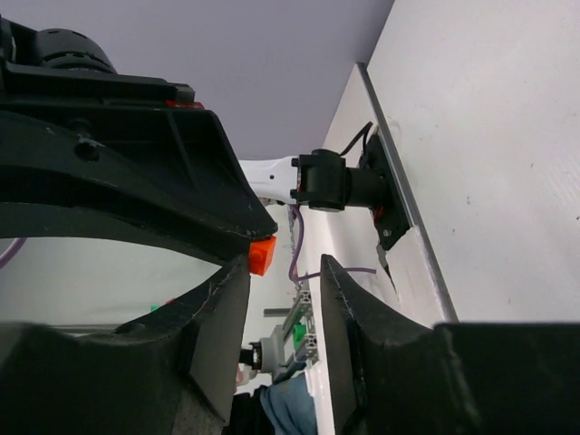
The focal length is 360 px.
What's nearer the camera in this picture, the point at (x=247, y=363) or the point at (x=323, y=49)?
The point at (x=323, y=49)
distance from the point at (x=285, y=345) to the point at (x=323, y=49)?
87.6 cm
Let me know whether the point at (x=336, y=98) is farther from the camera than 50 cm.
Yes
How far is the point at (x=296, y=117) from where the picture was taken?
82.3 cm
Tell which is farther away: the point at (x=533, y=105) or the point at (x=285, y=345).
The point at (x=285, y=345)
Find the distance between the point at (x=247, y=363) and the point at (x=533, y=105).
104.2 cm
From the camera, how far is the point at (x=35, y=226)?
15.6 cm
